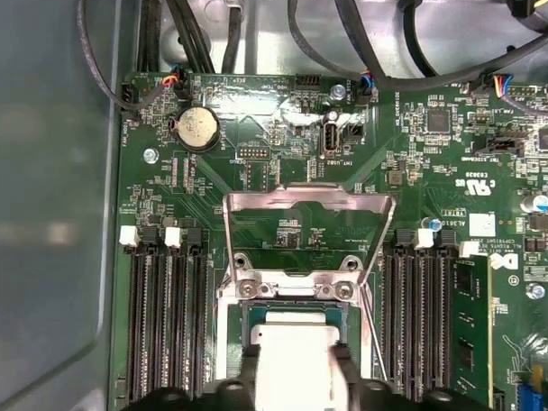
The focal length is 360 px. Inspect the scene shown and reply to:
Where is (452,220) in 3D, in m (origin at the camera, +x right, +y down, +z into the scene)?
(0.090, 0.008, 0.181)

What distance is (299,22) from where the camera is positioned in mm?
201

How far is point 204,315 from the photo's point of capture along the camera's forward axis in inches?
6.82

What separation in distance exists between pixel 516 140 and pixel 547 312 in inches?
3.45

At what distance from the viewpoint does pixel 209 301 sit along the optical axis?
17.4cm

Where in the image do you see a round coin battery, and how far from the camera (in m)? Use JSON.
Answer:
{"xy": [198, 127], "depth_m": 0.175}

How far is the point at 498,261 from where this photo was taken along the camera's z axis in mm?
180

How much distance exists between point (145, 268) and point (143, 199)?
3.4 cm

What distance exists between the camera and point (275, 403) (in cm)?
14.9

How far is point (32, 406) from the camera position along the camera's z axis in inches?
4.68

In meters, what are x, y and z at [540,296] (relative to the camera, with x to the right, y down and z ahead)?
(0.133, 0.045, 0.178)

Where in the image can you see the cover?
(310, 200)

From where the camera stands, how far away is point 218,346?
0.173 metres

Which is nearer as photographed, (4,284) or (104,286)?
(4,284)

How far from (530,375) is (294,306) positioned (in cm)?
12.3

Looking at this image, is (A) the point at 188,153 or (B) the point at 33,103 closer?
(B) the point at 33,103

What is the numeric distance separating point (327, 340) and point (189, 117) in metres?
0.123

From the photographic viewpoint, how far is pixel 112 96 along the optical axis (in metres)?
0.156

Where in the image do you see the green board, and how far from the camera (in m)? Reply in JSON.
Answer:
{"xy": [432, 167], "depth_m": 0.183}
